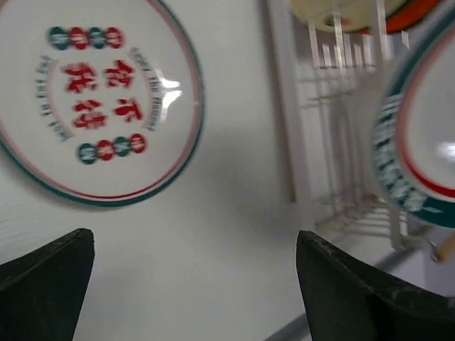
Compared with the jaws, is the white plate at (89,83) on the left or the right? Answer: left
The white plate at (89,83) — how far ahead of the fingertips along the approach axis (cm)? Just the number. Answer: 18.7
